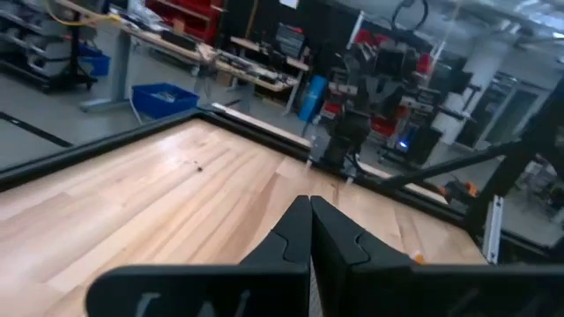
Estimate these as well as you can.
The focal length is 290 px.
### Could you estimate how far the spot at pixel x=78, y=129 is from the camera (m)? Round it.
2.09 m.

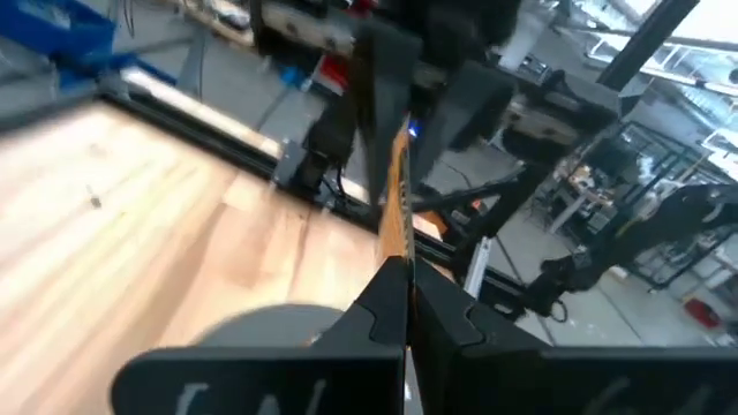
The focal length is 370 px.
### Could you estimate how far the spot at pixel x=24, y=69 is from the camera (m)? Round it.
1.94 m.

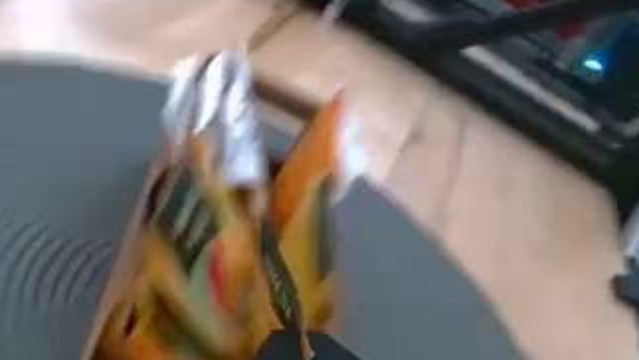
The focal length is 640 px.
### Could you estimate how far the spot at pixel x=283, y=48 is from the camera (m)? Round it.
0.51 m.

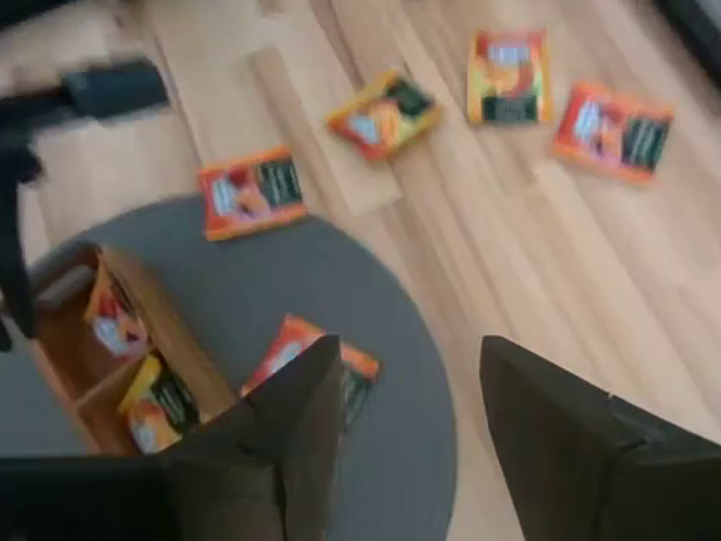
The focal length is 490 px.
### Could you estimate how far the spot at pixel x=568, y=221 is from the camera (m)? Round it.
0.35 m.

